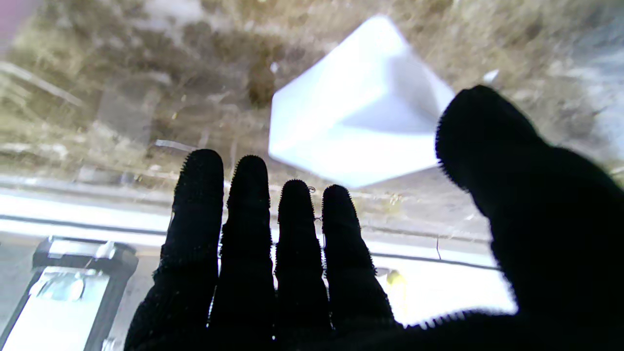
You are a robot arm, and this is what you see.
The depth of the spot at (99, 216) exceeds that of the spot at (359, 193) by 0.104 metres.
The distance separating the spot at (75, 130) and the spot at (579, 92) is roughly 0.264 metres.
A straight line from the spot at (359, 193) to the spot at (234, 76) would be 0.164 metres long.
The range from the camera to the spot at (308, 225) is 0.124 metres.
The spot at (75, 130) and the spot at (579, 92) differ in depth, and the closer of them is the spot at (579, 92).
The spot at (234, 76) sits 0.113 metres from the camera.
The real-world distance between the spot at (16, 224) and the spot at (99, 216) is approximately 0.093 metres.
